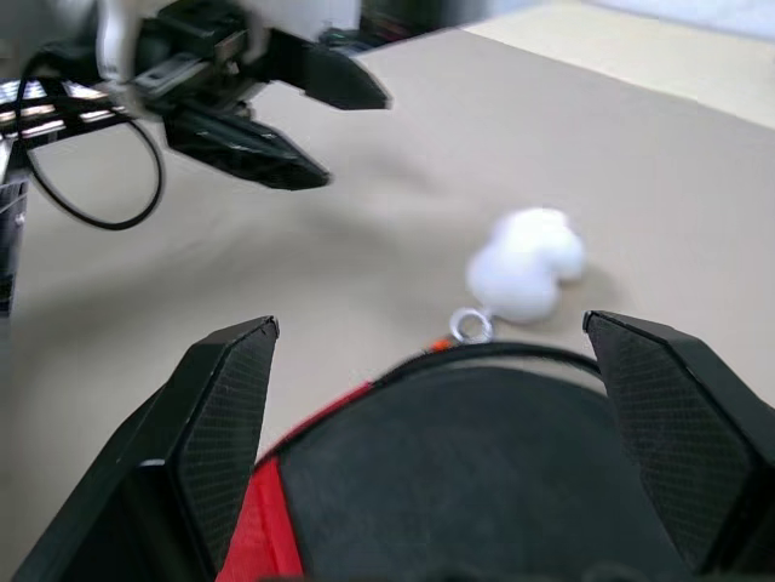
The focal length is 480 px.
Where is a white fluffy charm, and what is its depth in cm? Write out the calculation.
Position in the image: (534, 254)
Edge pixels: (479, 251), (553, 310)
Size in the image = √((553 − 479)² + (310 − 251)²) = 95 px
True size ≈ 5.3 cm
Distance = focal length × true size ÷ size in the image = 480 × 5.3 ÷ 95 = 26.8 cm
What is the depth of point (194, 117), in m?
0.205
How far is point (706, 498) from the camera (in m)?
0.066
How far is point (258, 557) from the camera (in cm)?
17.1
